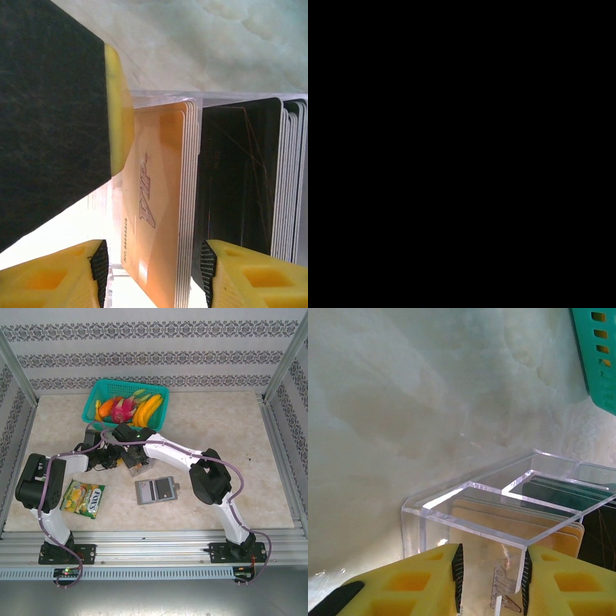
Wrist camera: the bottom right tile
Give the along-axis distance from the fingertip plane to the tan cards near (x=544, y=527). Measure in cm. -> ~0.7 centimetres.
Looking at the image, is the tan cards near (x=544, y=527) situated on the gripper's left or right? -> Right.
